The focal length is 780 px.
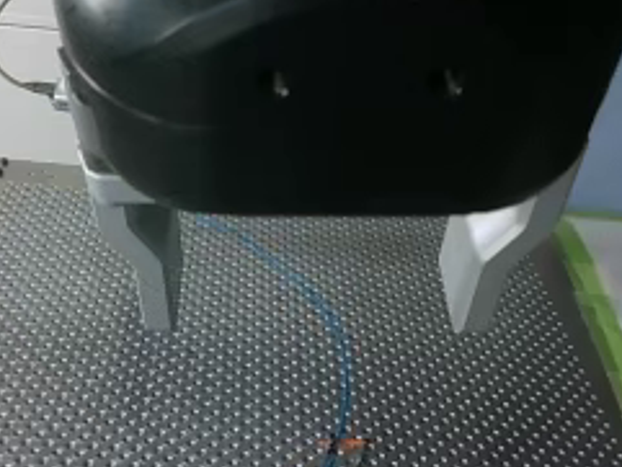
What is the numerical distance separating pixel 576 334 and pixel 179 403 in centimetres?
47.8

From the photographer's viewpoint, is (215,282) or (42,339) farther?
(215,282)

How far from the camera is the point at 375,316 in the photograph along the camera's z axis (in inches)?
36.09

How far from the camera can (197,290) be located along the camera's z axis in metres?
0.91

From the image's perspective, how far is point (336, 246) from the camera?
3.367 feet

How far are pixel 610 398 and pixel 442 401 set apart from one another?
7.30 inches

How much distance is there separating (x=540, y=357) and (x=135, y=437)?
0.46 metres

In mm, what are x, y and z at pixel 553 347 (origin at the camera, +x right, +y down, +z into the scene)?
(276, 130, 911)

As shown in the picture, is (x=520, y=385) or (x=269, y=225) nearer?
(x=520, y=385)

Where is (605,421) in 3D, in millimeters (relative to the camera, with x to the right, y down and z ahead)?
(301, 194, 822)

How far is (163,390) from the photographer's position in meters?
0.77

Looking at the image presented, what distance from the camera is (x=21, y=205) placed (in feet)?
3.32

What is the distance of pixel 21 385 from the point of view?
0.75 m

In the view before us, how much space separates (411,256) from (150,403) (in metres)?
0.42

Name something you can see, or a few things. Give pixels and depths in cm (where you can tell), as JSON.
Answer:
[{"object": "cable", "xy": [341, 347]}, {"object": "post", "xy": [344, 450], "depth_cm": 54.1}]

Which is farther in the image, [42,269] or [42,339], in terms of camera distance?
[42,269]

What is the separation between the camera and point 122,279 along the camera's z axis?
0.91 metres

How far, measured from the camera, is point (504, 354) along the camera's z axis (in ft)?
2.91
